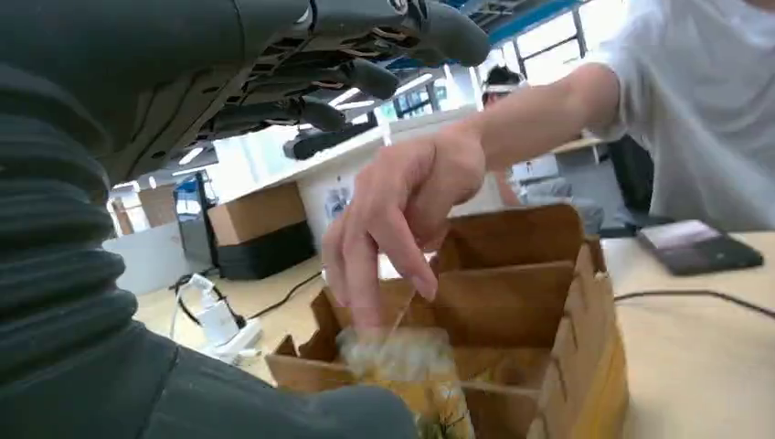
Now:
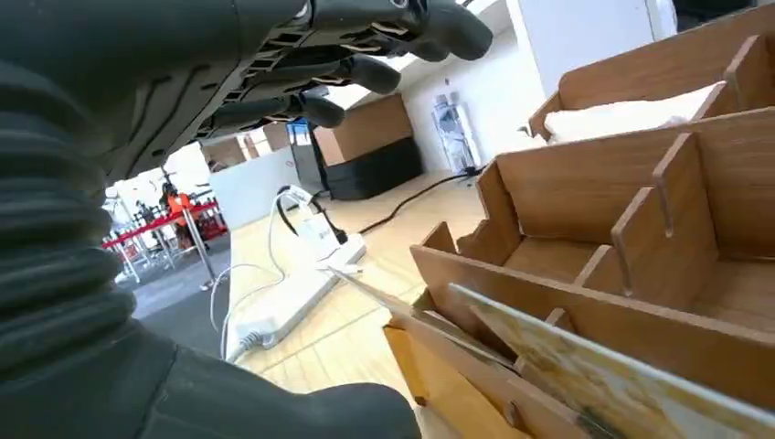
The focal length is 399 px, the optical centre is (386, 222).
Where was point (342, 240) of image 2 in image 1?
[241, 326]
